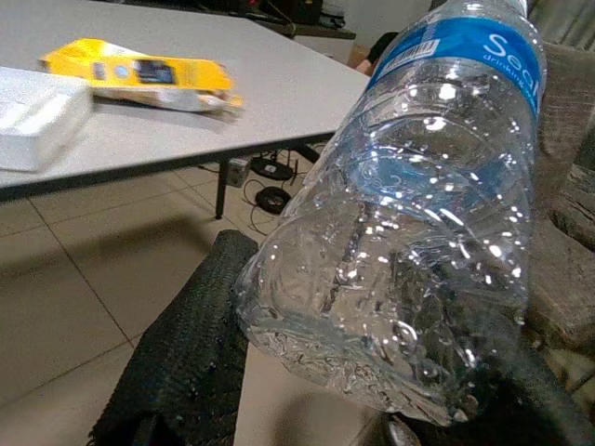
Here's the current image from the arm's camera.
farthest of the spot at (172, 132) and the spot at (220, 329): the spot at (172, 132)
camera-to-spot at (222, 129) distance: 43.2 cm
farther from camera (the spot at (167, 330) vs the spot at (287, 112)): the spot at (287, 112)
